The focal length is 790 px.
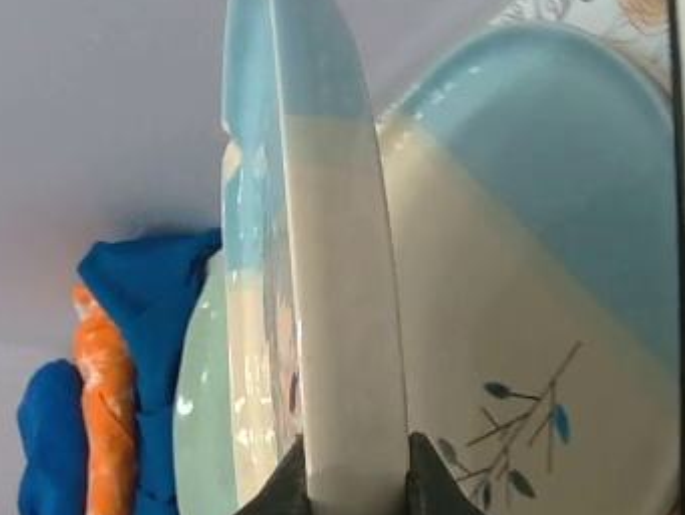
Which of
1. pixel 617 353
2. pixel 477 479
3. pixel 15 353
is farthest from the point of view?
pixel 15 353

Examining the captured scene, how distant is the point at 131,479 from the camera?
1.858 ft

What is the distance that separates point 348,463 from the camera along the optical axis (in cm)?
10.3

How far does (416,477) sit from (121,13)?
0.31 meters

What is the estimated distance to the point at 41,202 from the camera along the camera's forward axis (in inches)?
22.32

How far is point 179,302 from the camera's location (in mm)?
563

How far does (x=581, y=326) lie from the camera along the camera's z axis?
9.15 inches

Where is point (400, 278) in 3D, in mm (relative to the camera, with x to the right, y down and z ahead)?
(24, 9, 325)

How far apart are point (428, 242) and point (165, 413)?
311 millimetres

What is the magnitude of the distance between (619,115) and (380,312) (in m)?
0.15

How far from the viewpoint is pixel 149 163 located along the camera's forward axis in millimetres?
510

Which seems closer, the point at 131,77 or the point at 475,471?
the point at 475,471

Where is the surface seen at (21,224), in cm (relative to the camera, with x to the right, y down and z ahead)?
(-24.2, -2.4, 60.9)

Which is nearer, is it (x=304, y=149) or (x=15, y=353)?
(x=304, y=149)

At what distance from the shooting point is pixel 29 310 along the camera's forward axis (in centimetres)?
83.0

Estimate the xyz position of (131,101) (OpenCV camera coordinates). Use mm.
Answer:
(-113, -83, 441)

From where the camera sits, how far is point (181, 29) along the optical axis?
38.0cm

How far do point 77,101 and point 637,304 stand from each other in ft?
1.09

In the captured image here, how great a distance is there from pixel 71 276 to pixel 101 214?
16.2 cm

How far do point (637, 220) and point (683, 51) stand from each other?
0.186 feet

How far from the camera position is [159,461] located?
0.55 meters

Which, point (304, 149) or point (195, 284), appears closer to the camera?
point (304, 149)

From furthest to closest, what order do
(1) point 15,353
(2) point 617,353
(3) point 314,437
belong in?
(1) point 15,353
(2) point 617,353
(3) point 314,437
